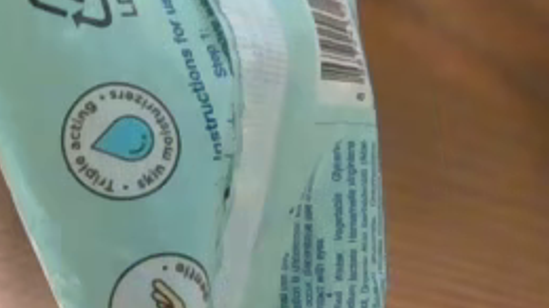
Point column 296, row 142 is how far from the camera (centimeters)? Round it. ~11 centimetres.
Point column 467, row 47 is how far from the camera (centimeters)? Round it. ~21 centimetres.
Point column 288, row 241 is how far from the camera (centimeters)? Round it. ~11 centimetres.
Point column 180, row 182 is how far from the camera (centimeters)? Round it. ~8 centimetres.
